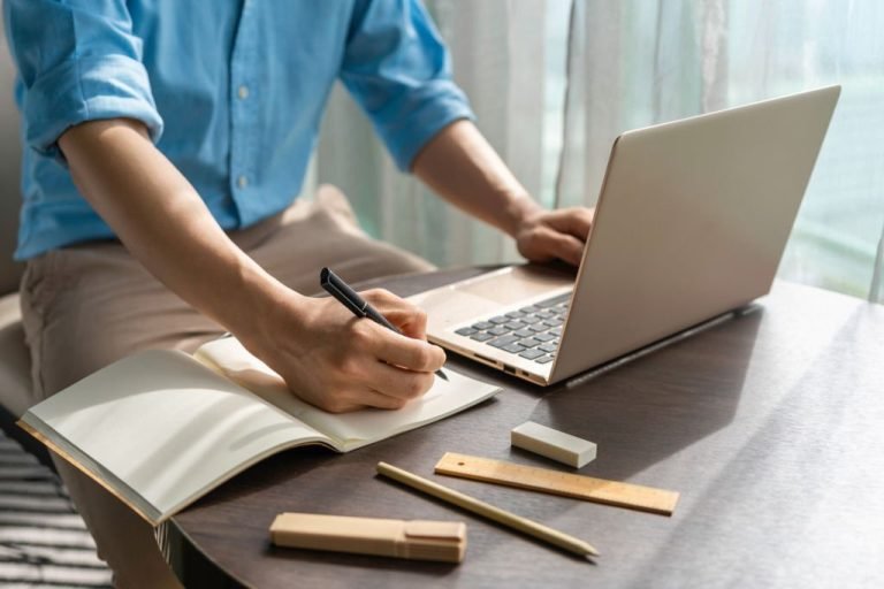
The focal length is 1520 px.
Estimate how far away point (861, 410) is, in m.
1.086
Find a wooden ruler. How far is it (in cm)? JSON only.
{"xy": [559, 482], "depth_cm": 97.4}
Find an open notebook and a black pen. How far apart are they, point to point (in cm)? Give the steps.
Open notebook: pixel (205, 423), depth ~ 101.2 cm
Black pen: pixel (357, 303), depth ~ 107.4 cm
Gap across the image ~ 12.7 cm
Depth gap = 107.4 - 101.2 = 6.2 cm
Straight-line distance = sqrt(gap across the image**2 + depth gap**2) = sqrt(12.7**2 + 6.2**2) = 14.1 cm
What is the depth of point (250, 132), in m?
1.543
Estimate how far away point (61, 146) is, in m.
1.268
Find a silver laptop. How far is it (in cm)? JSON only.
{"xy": [649, 245], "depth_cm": 108.2}
